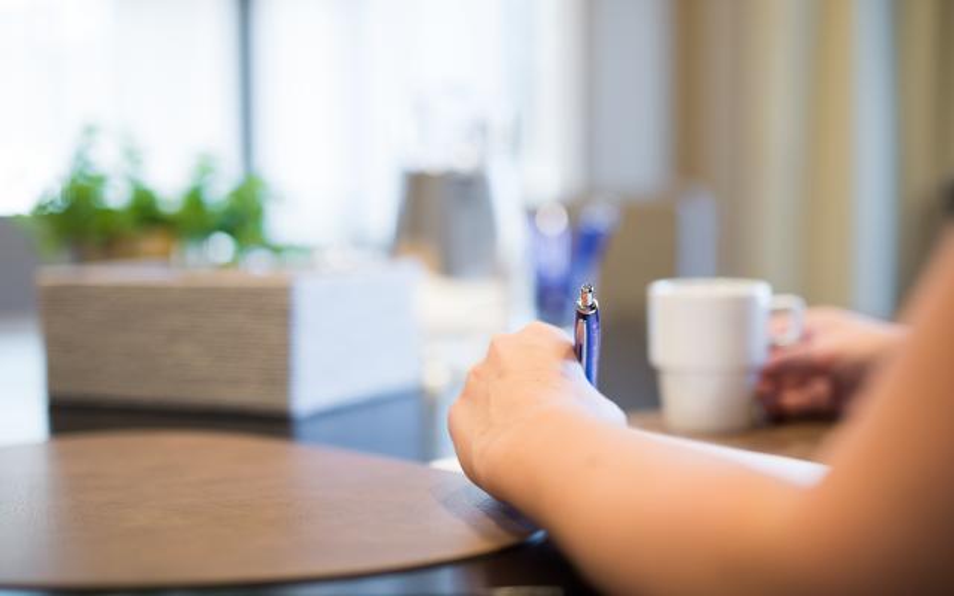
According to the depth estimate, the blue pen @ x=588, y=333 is 0.87 metres from the camera.
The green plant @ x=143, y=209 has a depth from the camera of 1.70 metres.
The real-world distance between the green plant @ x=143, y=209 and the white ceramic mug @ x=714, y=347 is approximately 0.71 metres.
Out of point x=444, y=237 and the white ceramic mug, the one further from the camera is point x=444, y=237.
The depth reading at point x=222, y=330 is 1.26 metres.
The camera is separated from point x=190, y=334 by 1.27 metres.
